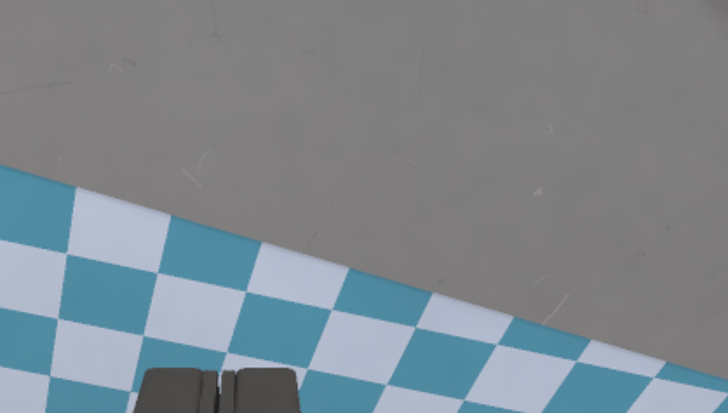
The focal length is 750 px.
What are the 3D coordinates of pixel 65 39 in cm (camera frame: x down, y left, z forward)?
(-4.0, 7.1, 17.1)

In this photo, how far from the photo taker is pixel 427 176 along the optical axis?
0.663 feet

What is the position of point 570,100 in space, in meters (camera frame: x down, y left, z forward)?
(-0.027, -0.050, 0.192)

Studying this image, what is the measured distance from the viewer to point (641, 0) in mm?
178

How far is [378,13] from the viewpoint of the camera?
0.17 m

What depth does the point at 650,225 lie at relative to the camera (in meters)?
0.22

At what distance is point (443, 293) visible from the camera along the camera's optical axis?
0.744 feet

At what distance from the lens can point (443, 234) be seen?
21.4cm

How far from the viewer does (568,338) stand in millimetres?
244

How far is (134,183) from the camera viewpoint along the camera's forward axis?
196 mm

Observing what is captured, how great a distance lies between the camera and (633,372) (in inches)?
10.01
